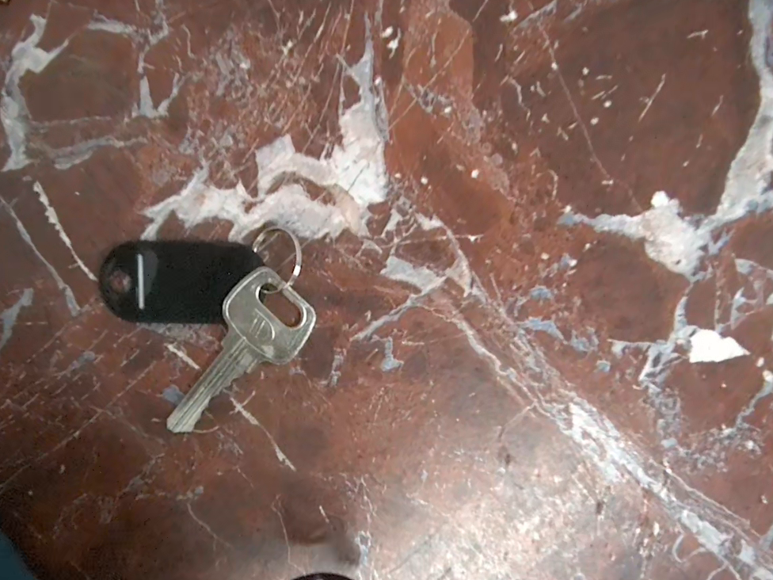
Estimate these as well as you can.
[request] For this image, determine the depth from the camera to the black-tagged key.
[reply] About 0.154 m
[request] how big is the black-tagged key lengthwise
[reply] About 0.042 m
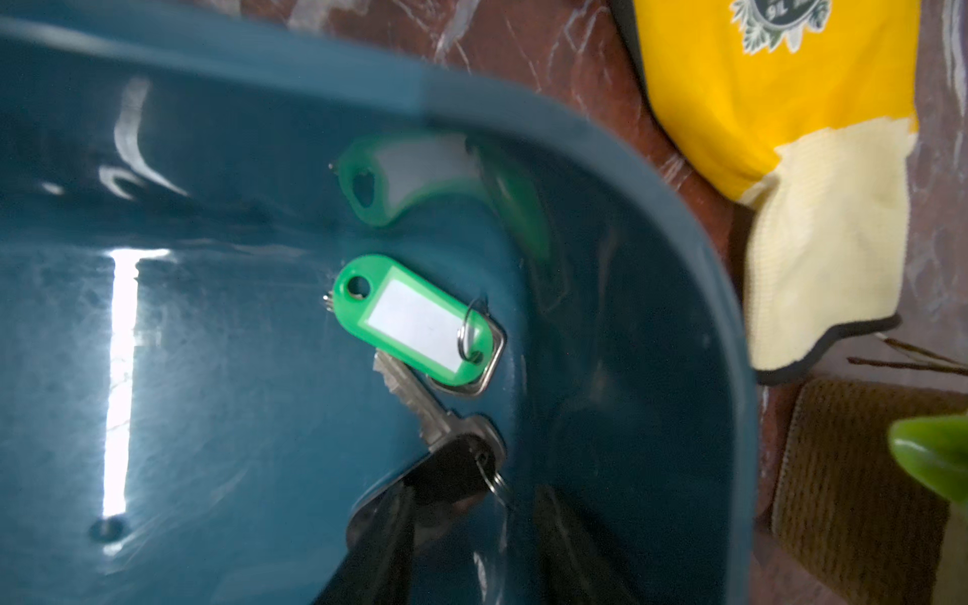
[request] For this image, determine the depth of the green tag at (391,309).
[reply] About 0.094 m
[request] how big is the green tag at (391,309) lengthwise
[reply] About 0.049 m
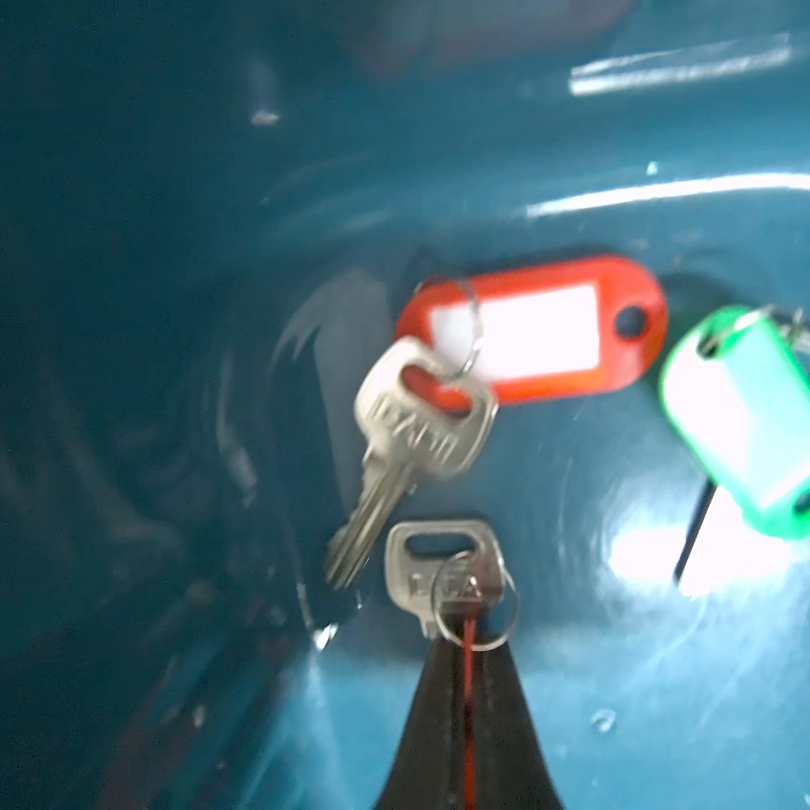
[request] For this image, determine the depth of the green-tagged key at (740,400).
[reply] About 0.079 m
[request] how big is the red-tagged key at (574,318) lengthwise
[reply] About 0.041 m
